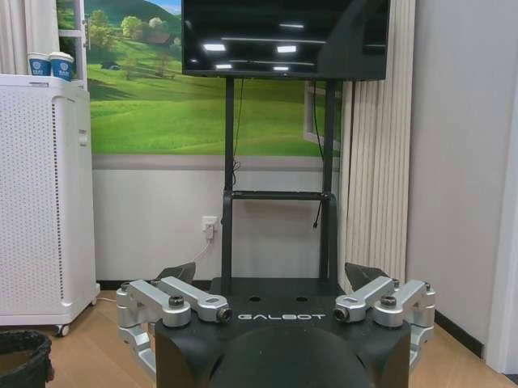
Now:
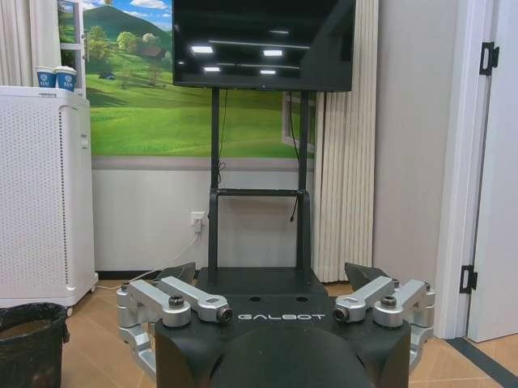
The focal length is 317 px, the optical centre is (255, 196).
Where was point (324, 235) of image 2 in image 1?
[351, 243]
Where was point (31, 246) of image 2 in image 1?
[21, 256]
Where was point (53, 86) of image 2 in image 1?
[48, 74]
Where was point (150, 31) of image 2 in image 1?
[157, 15]
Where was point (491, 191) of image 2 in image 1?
out of view
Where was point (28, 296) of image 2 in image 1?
[19, 312]
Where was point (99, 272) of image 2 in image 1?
[101, 282]
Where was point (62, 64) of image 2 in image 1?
[59, 51]
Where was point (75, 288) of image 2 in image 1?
[72, 304]
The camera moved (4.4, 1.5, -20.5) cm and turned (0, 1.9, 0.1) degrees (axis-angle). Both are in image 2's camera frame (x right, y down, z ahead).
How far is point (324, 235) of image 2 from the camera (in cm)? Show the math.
In image 1: (351, 243)
Lens distortion: small
Without the rotation = (351, 243) rotated by (0, -1.9, -0.1) degrees = (340, 242)
Parallax in x = 340 - 324 = 16 px
Pixels from centre = 340 - 255 = 85 px
Depth = (focal length · move right - pixels from centre · move ahead) / parallax = (317 · 4.4 - 85 · (-20.5)) / 16 = (1394.8 - (-1742.5)) / 16 = 3137.3 / 16 = 196.1 cm
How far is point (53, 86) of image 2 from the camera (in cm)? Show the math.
In image 1: (48, 74)
Lens distortion: small
Without the rotation = (48, 74) rotated by (0, -1.9, -0.1) degrees = (32, 72)
Parallax in x = 32 - 53 = -21 px
Pixels from centre = 32 - 255 = -223 px
Depth = (focal length · move right - pixels from centre · move ahead) / parallax = (317 · 4.4 - (-223) · (-20.5)) / (-21) = (1394.8 - 4571.5) / (-21) = -3176.7 / (-21) = 151.3 cm
